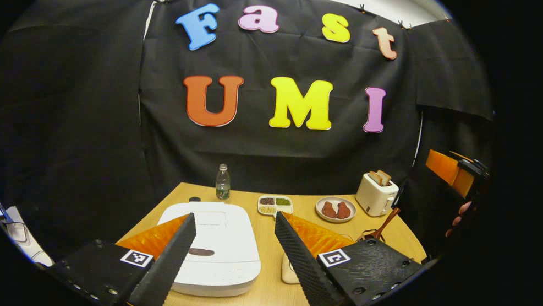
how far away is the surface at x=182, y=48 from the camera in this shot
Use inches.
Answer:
Estimated at 27.3 inches.
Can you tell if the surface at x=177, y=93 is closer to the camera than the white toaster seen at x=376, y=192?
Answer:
No
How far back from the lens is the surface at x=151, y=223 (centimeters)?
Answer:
Close to 46.8 centimeters.
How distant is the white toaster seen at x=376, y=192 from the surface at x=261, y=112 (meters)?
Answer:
Somewhere around 0.676 meters.
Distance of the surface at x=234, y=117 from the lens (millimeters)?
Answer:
About 832 millimeters from the camera.
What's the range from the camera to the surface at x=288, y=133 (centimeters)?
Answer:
Estimated at 88.2 centimeters.
